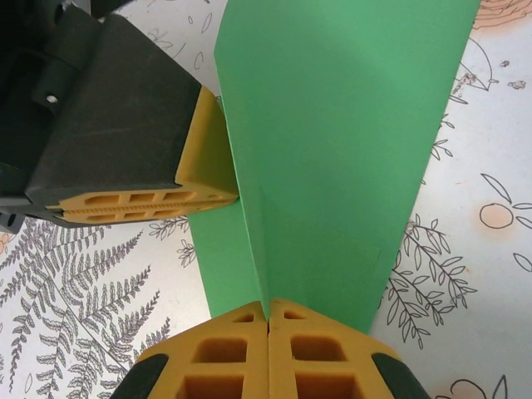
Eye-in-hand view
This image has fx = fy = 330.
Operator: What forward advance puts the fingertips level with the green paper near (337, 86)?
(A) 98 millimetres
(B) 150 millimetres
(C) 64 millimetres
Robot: (C)
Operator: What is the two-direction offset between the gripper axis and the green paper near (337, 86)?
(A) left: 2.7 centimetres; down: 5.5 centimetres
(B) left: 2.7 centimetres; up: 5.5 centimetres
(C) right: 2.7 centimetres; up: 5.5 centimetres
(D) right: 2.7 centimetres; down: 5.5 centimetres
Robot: (C)
